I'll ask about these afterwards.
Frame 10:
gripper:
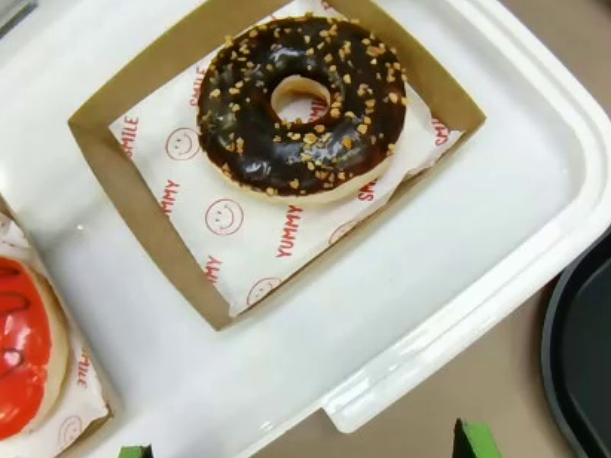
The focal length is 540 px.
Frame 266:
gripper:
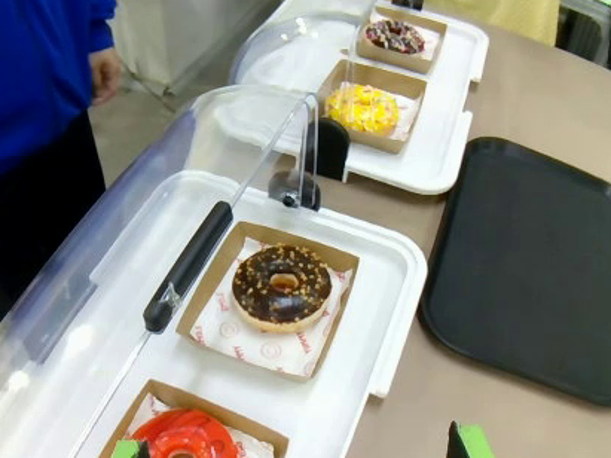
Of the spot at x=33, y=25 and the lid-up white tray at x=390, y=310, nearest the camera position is the lid-up white tray at x=390, y=310.
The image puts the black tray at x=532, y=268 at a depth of 575 mm.
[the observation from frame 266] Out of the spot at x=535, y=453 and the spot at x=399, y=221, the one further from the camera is the spot at x=399, y=221.
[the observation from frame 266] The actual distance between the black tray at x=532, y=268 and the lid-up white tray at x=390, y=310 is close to 189 mm.
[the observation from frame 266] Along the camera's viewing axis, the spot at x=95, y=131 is 1958 mm out.
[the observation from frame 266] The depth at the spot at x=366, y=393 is 444 mm.
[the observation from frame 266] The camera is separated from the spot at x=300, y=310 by 486 mm.
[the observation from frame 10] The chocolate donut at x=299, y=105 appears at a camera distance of 244 mm.
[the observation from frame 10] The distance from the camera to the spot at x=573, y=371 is 219 mm.
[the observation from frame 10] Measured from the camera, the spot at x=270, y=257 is 241 mm away.
